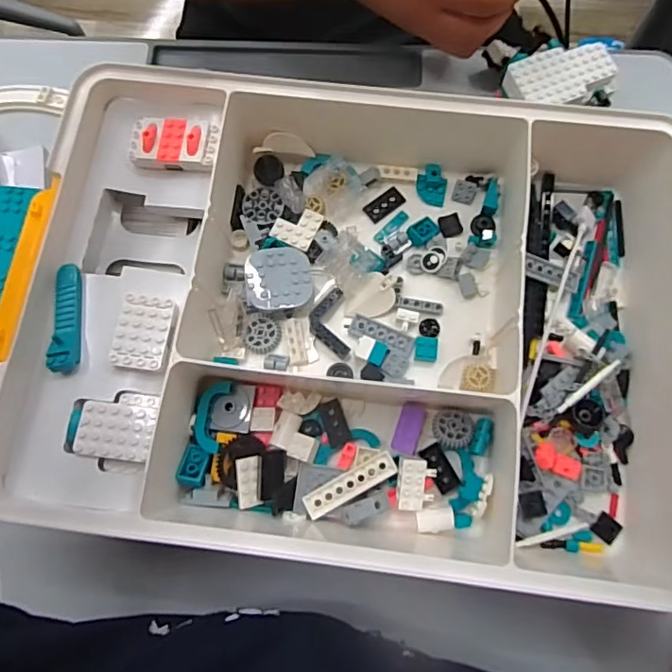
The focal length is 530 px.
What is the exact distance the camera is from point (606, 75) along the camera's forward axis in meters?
0.402

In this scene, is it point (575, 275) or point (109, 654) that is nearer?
point (109, 654)

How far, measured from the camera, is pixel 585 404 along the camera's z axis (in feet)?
1.163

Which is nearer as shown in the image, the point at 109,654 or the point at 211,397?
the point at 109,654

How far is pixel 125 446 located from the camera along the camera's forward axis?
321 millimetres

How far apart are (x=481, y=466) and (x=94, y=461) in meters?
0.247

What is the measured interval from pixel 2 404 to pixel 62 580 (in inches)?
5.26

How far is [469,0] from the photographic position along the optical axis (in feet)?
1.214

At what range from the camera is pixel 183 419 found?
35.7 centimetres

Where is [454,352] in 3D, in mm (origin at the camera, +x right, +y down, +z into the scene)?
(86, 11, 382)

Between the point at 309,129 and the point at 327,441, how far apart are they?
0.246 meters

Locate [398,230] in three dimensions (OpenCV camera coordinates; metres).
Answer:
(0.048, -0.082, 0.405)

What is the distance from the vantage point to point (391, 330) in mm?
387

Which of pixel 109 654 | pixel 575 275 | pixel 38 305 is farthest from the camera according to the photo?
pixel 575 275

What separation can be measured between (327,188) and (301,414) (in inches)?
6.85

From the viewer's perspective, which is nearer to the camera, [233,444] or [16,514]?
[16,514]

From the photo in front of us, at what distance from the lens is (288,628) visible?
0.923 ft

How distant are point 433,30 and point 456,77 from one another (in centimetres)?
6.5

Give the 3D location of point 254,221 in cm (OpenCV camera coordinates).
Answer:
(-6.1, -8.7, 40.3)

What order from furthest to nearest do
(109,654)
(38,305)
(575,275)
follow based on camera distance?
1. (575,275)
2. (38,305)
3. (109,654)

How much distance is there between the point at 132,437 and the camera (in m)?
0.321

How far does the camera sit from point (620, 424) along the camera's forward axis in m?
0.355

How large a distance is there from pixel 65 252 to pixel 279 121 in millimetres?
186
